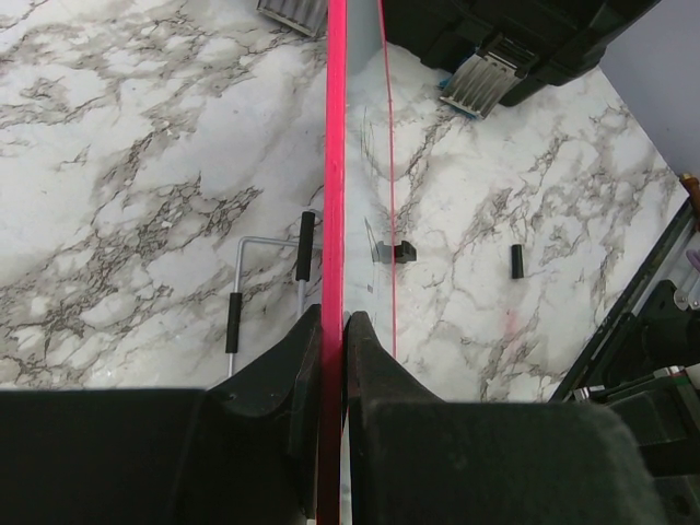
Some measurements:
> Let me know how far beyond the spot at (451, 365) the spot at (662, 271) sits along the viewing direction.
15.9 cm
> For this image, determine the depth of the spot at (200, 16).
41.8 cm
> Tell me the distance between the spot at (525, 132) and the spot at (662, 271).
28.7 cm
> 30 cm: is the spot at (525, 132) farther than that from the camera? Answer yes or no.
yes
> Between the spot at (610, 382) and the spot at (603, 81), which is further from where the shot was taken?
the spot at (603, 81)
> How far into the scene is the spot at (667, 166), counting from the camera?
66.2 cm
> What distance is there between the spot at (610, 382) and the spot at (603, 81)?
44.4 cm
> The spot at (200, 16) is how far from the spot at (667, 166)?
69.3 cm
